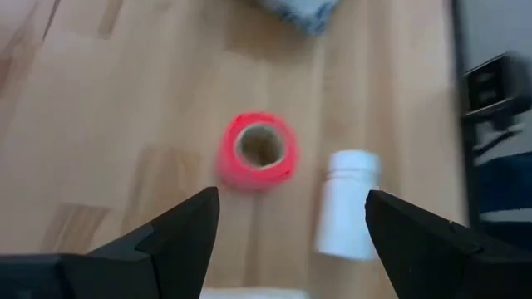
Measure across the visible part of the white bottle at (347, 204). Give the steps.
True size ≈ 7.5 cm
Opposite edges: (344, 257), (351, 150)
Size in pixels = sqrt((351 - 344)^2 + (257 - 150)^2) = 107 px
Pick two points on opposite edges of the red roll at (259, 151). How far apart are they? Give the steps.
True size ≈ 4.9 cm
Opposite edges: (219, 151), (297, 151)
Size in pixels = 297 - 219 = 78 px
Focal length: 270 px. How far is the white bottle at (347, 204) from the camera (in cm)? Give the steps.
Depth = focal length * true size / size in pixels = 270 * 7.5 / 107 = 18.9 cm
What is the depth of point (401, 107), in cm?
26.4
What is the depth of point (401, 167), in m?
0.246
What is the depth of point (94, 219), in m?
0.180
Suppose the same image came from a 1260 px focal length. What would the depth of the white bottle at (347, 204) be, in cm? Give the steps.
Depth = focal length * true size / size in pixels = 1260 * 7.5 / 107 = 88.3 cm
